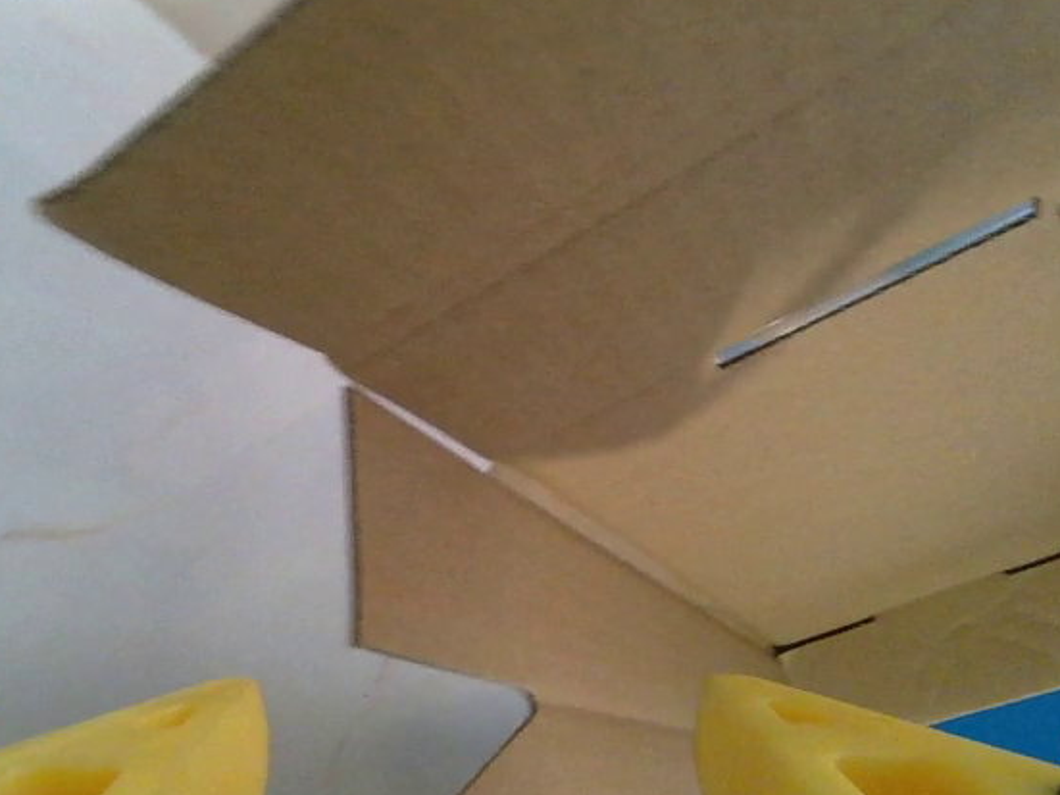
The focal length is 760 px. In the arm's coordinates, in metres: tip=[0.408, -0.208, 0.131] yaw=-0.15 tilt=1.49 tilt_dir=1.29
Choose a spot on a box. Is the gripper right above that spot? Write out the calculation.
Box: at (516, 193)
Going straight down, the gripper lands: below the image
Gap right in the image ≈ -0.042 m
Gap up in the image ≈ 0.033 m
Image right, in the arm's axes = (cos(yaw), sin(yaw)) = (cos(-0.15), sin(-0.15)) = (0.989, -0.149)
Image up, in the arm's axes = (-sin(yaw), cos(yaw)) = (0.149, 0.989)
Move = gap right · image right + gap up · image up = -0.042 · (0.989, -0.149) + 0.033 · (0.149, 0.989) = (-0.037, 0.039) m
Target = tip + move = (0.408, -0.208) + (-0.037, 0.039) = (0.371, -0.169) m
Distance to move = √((-0.037)² + 0.039²) = 0.054 m
Lined up (within 0.02 m)? 0.054 ≥ 0.02, so no
